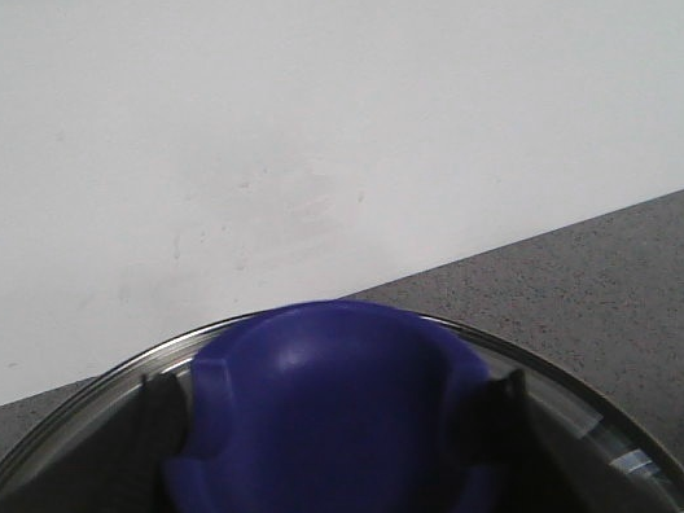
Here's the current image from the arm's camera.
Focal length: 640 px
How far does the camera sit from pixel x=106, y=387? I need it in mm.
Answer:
184 mm
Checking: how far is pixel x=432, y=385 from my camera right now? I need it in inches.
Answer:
4.8 in
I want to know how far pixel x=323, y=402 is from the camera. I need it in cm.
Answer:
12.5 cm
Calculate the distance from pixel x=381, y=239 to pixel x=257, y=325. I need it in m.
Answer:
0.328 m
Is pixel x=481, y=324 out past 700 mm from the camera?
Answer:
No
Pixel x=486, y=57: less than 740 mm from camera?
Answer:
Yes
